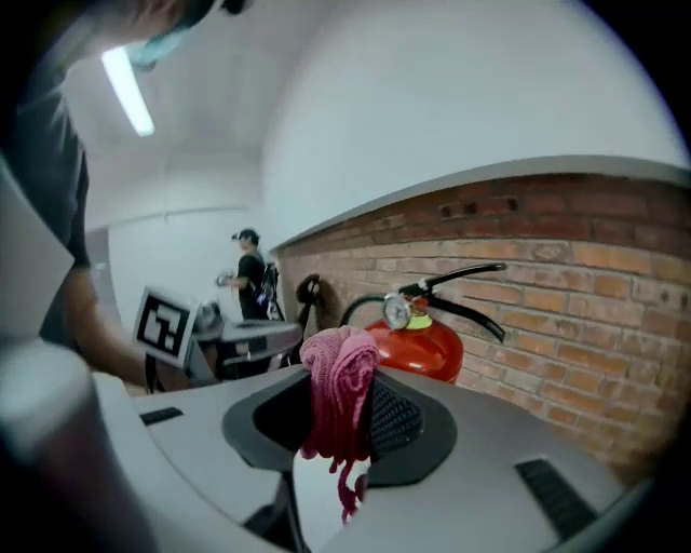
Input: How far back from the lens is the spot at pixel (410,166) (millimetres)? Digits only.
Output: 351
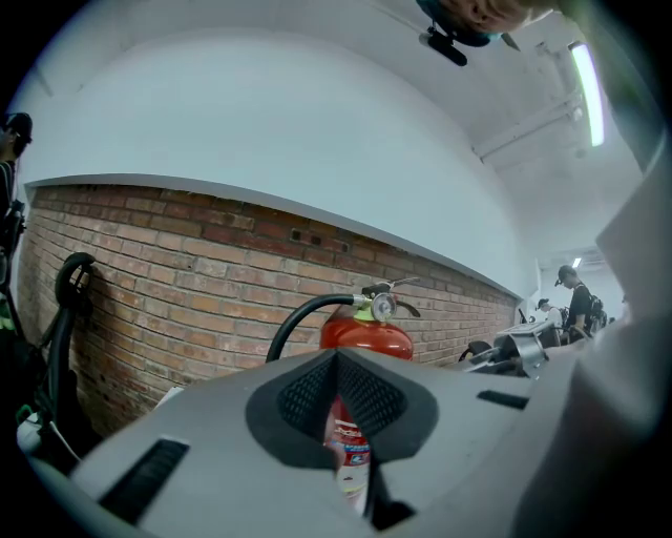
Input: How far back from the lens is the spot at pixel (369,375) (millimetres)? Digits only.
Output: 77
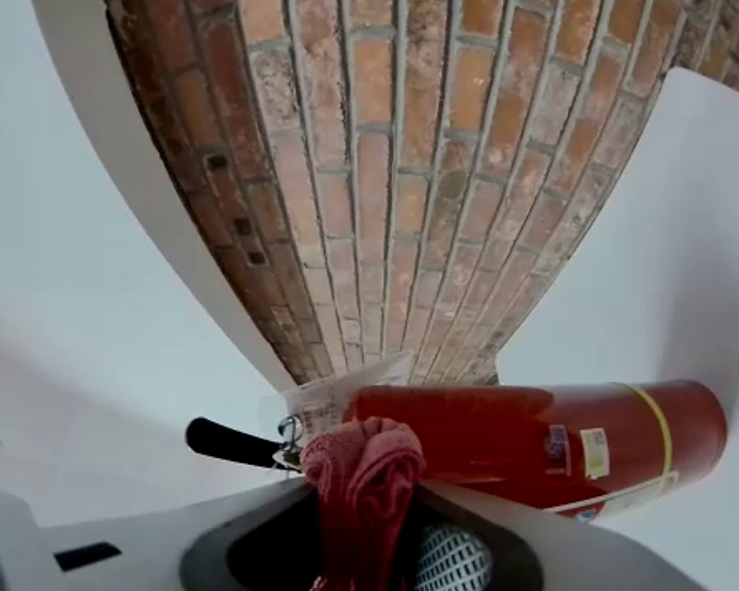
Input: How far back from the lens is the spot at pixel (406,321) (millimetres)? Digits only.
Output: 641
